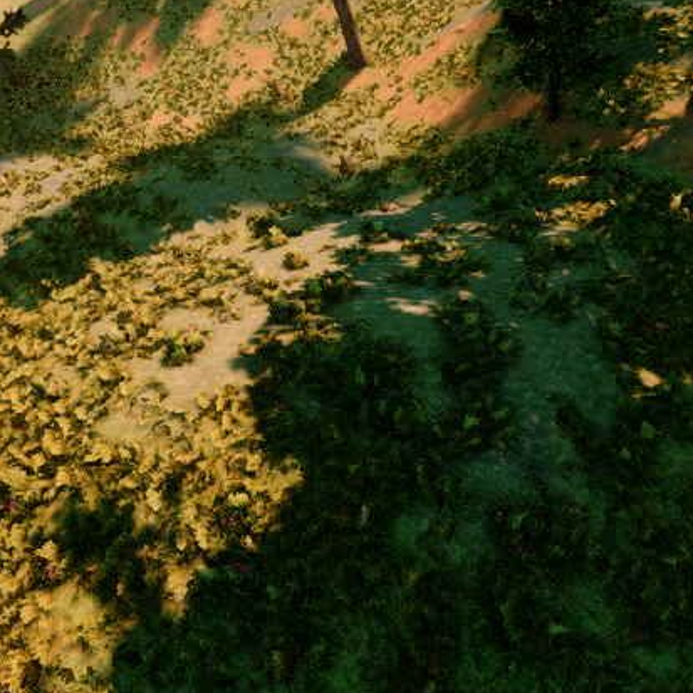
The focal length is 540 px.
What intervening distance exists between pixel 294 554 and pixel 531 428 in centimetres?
374

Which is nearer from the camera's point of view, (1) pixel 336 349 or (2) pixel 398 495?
(2) pixel 398 495

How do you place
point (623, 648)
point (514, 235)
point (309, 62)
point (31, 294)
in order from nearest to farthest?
point (623, 648) → point (514, 235) → point (31, 294) → point (309, 62)

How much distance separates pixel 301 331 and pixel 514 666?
5.12 m

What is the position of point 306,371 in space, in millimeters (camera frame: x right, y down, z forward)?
(-608, 320, 7954)

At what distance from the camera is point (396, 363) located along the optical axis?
8116 millimetres

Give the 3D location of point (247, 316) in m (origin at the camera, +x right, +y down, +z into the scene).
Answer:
(-1.78, -0.58, 9.48)

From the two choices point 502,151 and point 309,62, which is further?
point 309,62

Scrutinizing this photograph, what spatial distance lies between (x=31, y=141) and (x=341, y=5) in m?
16.2

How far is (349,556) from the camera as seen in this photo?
650 centimetres

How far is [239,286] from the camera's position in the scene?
1090 cm

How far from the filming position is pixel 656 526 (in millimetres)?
7224

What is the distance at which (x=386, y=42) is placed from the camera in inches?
969

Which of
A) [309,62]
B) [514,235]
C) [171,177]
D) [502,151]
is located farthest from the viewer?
[309,62]

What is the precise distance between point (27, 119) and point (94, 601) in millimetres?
29547

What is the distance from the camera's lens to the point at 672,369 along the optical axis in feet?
29.9

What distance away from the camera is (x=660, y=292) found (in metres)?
10.3

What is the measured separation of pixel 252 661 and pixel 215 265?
9.21m

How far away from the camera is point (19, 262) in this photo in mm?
14736

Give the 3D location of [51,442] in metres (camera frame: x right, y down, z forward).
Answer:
(-4.04, 1.26, 7.37)

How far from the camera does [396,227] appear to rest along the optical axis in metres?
13.7

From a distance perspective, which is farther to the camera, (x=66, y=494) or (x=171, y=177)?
(x=171, y=177)

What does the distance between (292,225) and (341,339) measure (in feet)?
25.9
